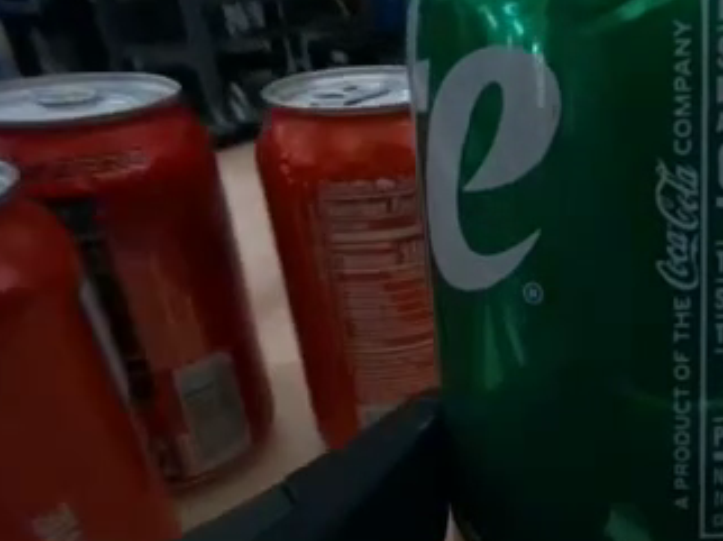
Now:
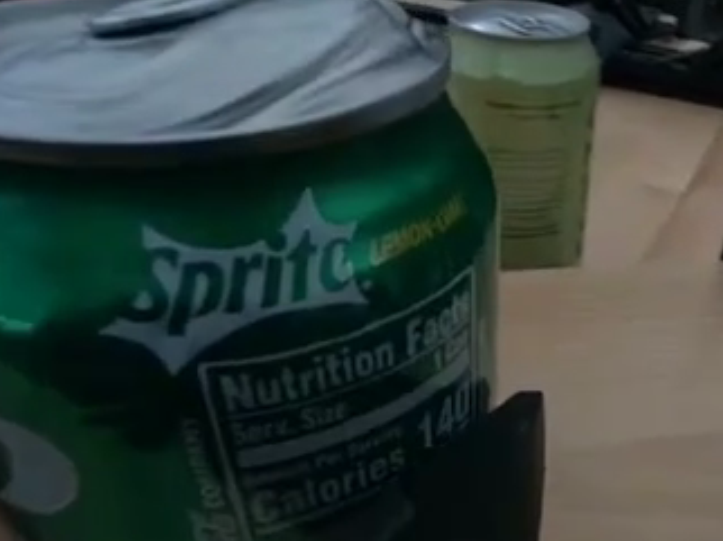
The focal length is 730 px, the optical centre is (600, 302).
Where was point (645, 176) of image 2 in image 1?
hidden
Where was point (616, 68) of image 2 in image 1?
hidden
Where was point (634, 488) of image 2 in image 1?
hidden
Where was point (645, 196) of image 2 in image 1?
hidden
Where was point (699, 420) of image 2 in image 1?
out of view
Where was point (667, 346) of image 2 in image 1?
out of view
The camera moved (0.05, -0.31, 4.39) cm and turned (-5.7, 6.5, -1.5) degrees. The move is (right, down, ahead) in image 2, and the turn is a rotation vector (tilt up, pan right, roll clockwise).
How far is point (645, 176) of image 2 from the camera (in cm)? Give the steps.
In image 1: hidden, so can't triangulate
Depth by eye: about 47.0 cm
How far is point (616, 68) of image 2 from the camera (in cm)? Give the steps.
In image 1: hidden, so can't triangulate
Depth by eye: about 60.5 cm
